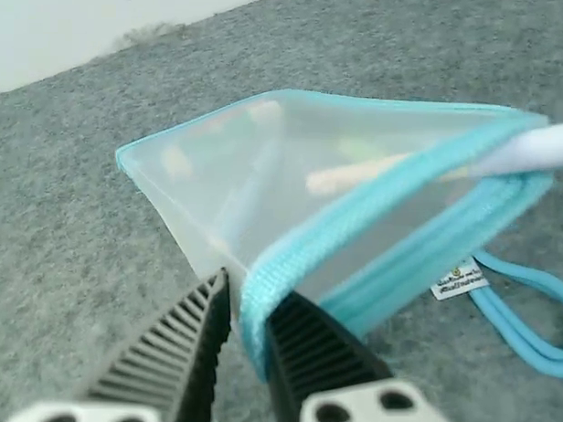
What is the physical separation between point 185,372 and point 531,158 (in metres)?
0.110

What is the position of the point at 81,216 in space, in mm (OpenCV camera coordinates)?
(-120, 3, 248)

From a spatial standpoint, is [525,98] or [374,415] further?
[525,98]

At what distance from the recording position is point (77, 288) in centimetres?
22.0

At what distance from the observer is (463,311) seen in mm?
179

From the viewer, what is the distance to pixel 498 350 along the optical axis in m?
0.168

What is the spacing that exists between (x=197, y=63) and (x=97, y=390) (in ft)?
0.936

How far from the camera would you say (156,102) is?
11.77 inches

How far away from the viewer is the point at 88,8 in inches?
13.10

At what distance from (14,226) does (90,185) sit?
0.167 feet

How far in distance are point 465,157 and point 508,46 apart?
19.5 centimetres

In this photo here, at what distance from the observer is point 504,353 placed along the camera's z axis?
0.167 m

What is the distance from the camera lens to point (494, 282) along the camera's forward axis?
183 mm

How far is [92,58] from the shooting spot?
1.150ft

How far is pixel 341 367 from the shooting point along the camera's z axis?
0.277ft

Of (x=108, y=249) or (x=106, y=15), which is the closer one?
(x=108, y=249)

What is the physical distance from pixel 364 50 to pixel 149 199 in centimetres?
17.9

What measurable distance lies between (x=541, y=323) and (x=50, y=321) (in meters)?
0.229

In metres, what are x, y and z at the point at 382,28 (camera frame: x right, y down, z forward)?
(0.073, -0.132, 0.302)

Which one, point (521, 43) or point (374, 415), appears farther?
point (521, 43)

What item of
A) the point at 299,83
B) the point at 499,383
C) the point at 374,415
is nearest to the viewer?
the point at 374,415

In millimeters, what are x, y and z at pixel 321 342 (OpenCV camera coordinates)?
(9, 30, 93)

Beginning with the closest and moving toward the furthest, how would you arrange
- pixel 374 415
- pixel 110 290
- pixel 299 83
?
pixel 374 415
pixel 110 290
pixel 299 83
